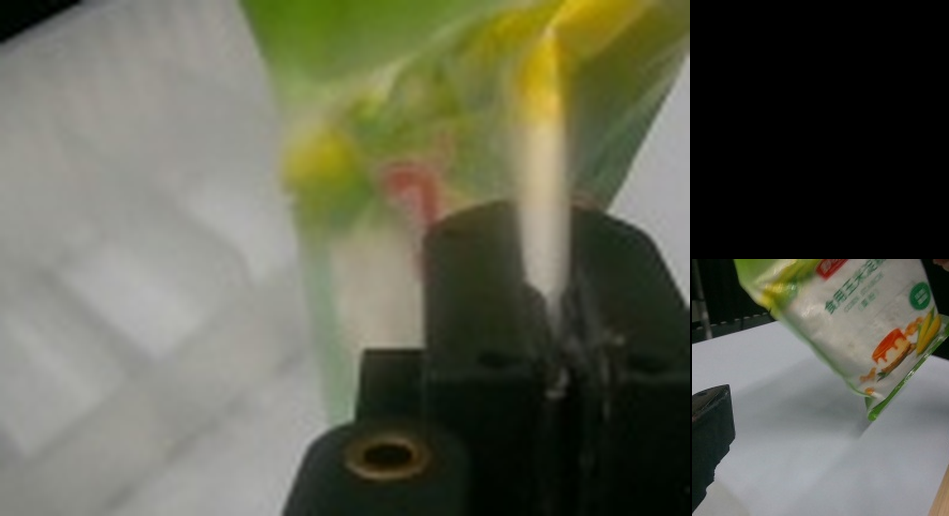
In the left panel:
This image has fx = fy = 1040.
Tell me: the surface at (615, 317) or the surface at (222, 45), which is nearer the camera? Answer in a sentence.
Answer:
The surface at (615, 317) is nearer the lens.
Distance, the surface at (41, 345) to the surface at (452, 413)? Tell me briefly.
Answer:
Best guess: 361 millimetres.
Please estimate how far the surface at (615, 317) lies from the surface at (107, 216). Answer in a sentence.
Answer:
It's about 379 millimetres.
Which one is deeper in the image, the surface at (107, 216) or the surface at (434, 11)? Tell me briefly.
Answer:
The surface at (107, 216), by depth.
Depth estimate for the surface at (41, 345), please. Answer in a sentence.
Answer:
That's 418 millimetres.
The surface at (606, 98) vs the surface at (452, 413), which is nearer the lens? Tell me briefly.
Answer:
the surface at (452, 413)
